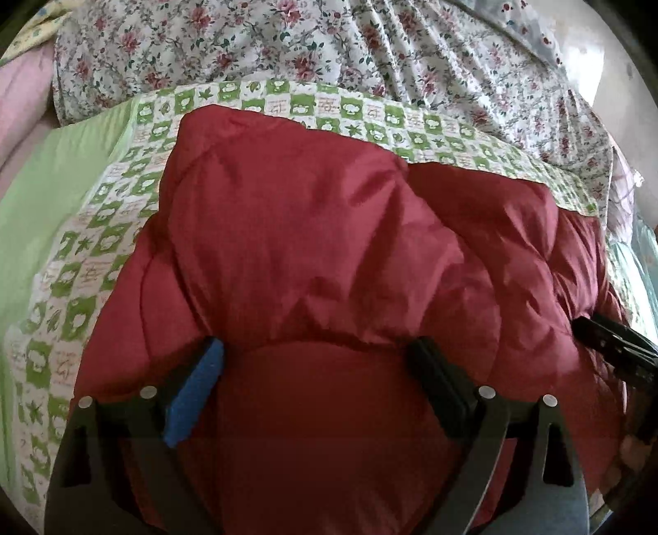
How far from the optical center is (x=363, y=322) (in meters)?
0.102

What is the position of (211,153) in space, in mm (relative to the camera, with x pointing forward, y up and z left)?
(107, 56, 51)

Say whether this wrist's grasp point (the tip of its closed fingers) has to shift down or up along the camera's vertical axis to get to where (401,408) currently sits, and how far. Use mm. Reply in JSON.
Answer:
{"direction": "down", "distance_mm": 20}

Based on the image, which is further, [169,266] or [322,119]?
[322,119]

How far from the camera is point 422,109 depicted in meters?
0.385

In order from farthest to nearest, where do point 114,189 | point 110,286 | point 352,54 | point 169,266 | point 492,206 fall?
point 352,54 > point 114,189 > point 110,286 > point 492,206 > point 169,266

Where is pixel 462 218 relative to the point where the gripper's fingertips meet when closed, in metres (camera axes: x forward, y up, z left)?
(0.007, 0.067, -0.091)

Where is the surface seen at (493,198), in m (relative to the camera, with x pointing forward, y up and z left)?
(0.127, 0.045, -0.111)

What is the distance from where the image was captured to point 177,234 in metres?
0.102

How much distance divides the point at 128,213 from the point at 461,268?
1.043 ft

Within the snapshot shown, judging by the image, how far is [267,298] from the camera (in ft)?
0.330

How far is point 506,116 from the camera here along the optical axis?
38.0 centimetres

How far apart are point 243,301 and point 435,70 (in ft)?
1.691

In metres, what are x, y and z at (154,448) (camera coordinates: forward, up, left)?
(0.041, -0.045, 0.041)

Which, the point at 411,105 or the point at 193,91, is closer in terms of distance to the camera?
the point at 193,91

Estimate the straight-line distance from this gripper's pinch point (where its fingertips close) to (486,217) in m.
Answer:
0.125

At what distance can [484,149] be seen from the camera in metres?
0.380

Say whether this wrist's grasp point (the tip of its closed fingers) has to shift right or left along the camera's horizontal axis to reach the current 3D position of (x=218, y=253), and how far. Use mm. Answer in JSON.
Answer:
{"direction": "left", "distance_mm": 41}

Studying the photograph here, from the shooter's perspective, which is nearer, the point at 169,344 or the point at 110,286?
the point at 169,344

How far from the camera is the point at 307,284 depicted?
0.102m

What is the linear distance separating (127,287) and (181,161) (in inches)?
2.69

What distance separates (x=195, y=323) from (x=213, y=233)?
1.59 inches

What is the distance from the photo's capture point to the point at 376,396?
8.8 centimetres

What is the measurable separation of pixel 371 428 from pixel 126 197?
1.110ft

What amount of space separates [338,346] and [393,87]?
0.468 metres

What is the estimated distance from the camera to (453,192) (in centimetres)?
14.2

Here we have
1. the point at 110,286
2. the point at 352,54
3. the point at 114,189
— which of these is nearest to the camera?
the point at 110,286
